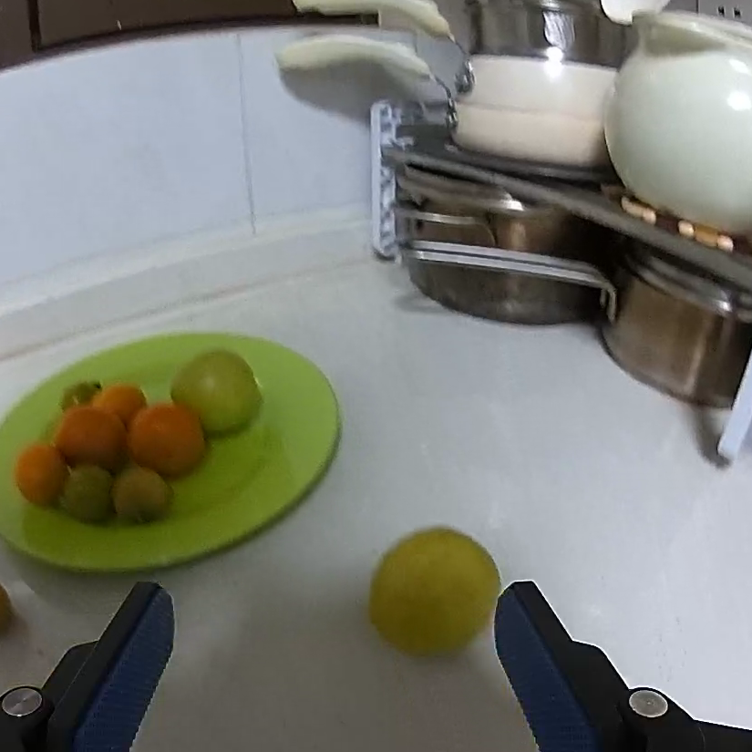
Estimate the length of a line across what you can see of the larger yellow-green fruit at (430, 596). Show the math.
Actual size: about 5.1 cm
Edges: (403, 653), (462, 533)
Size in pixels = sqrt((462 - 403)^2 + (653 - 533)^2) = 134 px
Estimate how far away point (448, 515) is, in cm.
28.0
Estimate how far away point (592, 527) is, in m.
0.266
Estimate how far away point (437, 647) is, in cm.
19.8
